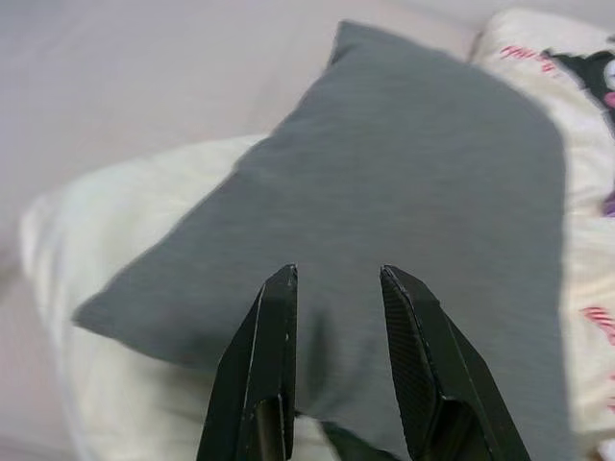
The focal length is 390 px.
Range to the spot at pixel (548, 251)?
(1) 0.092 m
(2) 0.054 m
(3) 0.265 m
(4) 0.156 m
3
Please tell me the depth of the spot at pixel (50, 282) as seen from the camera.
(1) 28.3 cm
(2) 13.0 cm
1
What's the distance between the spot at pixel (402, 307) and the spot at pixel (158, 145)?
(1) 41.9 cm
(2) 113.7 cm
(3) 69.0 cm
1
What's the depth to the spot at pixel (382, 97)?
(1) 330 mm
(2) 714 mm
1
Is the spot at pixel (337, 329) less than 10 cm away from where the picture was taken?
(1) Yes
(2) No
2
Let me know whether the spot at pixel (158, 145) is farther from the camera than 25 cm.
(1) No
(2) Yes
2
